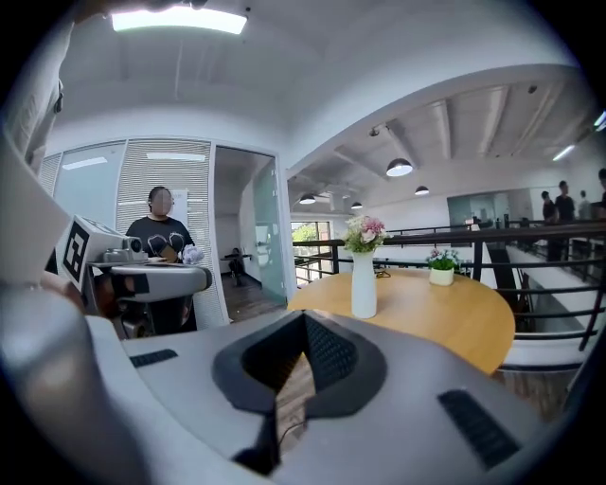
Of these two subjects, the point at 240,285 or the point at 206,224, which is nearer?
the point at 206,224

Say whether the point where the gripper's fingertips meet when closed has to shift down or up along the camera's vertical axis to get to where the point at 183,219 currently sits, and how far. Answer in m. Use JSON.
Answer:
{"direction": "up", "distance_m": 0.295}

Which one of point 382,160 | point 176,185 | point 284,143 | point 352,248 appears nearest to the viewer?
point 352,248

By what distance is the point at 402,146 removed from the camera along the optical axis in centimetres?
303.9

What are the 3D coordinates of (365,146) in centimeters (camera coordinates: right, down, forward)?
(170.0, -262.0, 327.4)

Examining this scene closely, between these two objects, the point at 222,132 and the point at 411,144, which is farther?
the point at 411,144

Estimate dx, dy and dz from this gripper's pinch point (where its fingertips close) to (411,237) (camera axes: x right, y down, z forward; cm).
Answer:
(83.1, -9.2, 83.1)

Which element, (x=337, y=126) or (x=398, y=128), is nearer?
(x=337, y=126)

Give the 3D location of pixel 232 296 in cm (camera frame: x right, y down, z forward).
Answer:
(-138.1, 104.4, 250.5)

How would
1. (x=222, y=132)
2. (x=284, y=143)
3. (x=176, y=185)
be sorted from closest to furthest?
1. (x=176, y=185)
2. (x=222, y=132)
3. (x=284, y=143)

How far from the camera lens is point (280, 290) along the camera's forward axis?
2.07 m

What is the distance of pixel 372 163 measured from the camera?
13.558 feet

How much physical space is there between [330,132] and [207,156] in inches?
56.60

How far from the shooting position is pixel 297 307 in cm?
54.5

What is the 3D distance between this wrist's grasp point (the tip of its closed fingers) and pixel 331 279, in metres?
0.81

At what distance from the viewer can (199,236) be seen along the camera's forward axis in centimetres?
132.7

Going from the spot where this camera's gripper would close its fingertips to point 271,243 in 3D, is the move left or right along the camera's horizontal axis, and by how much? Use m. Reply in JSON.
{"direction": "left", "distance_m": 0.494}

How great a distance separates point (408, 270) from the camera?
0.82m

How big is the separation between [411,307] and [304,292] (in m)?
0.48

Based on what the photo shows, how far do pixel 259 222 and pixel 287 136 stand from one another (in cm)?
151.3

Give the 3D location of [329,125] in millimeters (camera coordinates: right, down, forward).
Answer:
(286, -1313, 1325)

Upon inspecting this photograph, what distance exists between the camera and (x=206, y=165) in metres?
1.34

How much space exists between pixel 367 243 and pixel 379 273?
53.5cm

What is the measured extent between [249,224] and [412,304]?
3238 millimetres

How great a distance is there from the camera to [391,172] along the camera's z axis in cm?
222.0

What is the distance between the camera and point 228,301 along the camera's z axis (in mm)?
2236

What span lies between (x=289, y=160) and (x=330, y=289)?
77.11 inches
